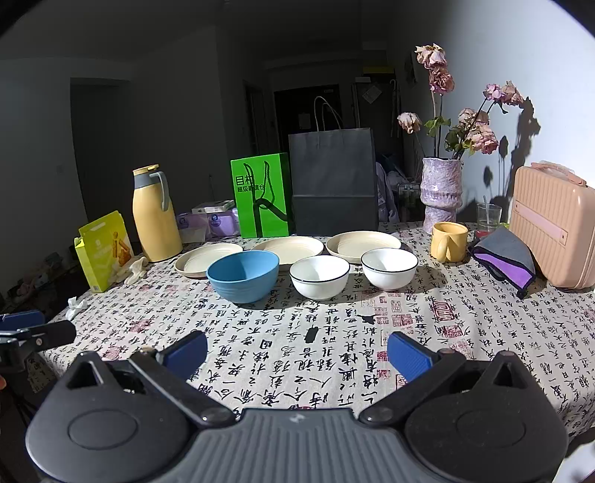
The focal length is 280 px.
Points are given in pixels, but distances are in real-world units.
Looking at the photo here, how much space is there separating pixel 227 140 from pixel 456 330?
3185 mm

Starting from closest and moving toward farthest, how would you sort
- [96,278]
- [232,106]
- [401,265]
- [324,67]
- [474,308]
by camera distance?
[474,308] < [401,265] < [96,278] < [232,106] < [324,67]

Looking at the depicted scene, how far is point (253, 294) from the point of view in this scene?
1.715 ft

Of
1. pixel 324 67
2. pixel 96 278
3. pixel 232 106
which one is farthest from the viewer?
pixel 324 67

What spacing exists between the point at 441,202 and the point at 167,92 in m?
3.38

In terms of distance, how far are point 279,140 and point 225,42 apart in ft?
7.76

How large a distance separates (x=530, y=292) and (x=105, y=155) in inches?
173.85

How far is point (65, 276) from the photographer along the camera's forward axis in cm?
173.4

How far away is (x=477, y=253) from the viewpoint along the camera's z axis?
58.4cm

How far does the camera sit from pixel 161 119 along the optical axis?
277.0 centimetres

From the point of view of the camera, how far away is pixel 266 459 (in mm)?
43

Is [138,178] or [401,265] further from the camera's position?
[138,178]

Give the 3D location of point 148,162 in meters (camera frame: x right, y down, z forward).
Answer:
(-1.950, -1.373, 3.033)

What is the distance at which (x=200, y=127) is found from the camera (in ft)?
9.22

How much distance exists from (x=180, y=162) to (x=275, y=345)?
10.714 ft

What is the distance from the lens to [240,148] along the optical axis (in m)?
3.31

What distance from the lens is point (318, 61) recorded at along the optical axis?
365.4 cm

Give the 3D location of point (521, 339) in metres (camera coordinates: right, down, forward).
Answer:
(0.376, 0.121, 0.343)

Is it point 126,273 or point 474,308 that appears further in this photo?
point 126,273

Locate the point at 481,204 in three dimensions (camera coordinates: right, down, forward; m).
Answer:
(0.591, -0.207, 0.737)

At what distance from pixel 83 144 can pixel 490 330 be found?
4677 mm

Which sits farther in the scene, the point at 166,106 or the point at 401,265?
the point at 166,106

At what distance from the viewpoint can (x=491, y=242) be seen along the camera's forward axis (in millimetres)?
560
